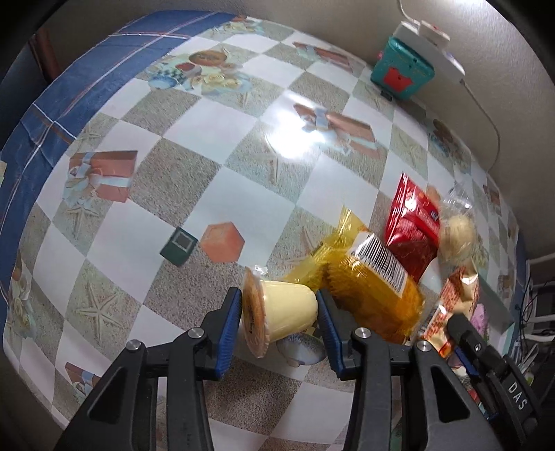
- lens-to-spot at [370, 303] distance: 0.126 metres
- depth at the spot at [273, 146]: 0.174 metres
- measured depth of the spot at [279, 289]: 0.102 metres
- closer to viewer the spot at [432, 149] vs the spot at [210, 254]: the spot at [210, 254]
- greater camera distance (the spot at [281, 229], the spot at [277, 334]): the spot at [281, 229]
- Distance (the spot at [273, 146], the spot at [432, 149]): 0.248 metres
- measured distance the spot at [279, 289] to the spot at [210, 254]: 0.066 metres
